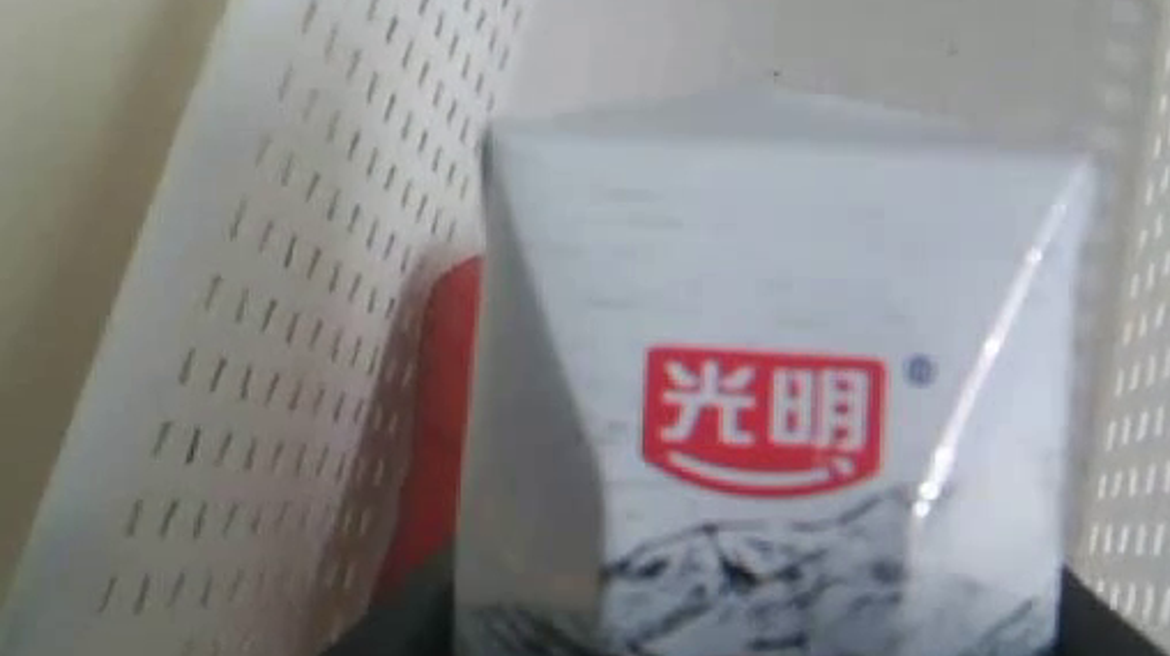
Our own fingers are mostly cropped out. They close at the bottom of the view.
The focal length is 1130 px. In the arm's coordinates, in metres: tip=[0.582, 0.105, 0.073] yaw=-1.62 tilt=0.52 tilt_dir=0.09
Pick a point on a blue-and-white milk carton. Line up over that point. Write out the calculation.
Blue-and-white milk carton: at (784, 491)
Where the gripper would land: (747, 627)
Gap right in the image: about 0.004 m
Gap up in the image: about 0.014 m
Image right, in the arm's axes = (cos(yaw), sin(yaw)) = (cos(-1.62), sin(-1.62)) = (-0.049, -0.999)
Image up, in the arm's axes = (-sin(yaw), cos(yaw)) = (0.999, -0.049)
Move = gap right * image right + gap up * image up = 0.004 * (-0.049, -0.999) + 0.014 * (0.999, -0.049) = (0.014, -0.005) m
Target = tip + move = (0.582, 0.105) + (0.014, -0.005) = (0.596, 0.100) m
Distance to move = sqrt(0.014^2 + (-0.005)^2) = 0.015 m
Already lined up (within 0.02 m)? 0.015 < 0.02, so yes
